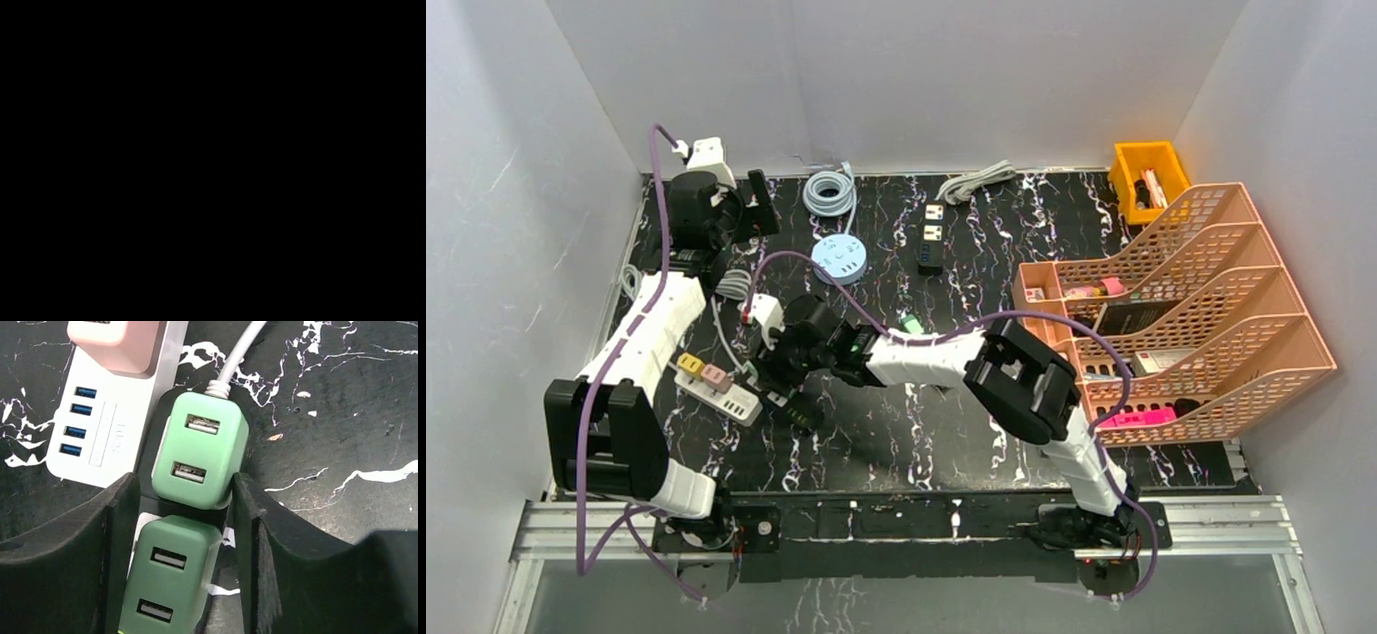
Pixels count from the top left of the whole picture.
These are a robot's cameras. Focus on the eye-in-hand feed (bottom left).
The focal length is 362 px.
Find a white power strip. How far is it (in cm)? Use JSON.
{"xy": [100, 412], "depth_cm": 18.6}
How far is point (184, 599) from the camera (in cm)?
13.1
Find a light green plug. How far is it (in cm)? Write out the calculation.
Position in the image: (199, 449)
Edges: (185, 504), (217, 397)
Span in pixels = √((217 − 185)² + (504 − 397)²) = 112 px
Actual span ≈ 4.4 cm
Distance from the camera = focal length × actual span ÷ span in pixels = 362 × 4.4 ÷ 112 = 14.2 cm
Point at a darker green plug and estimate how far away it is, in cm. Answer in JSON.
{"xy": [170, 576], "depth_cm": 13.3}
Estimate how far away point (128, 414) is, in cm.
18.4
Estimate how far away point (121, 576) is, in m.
0.12
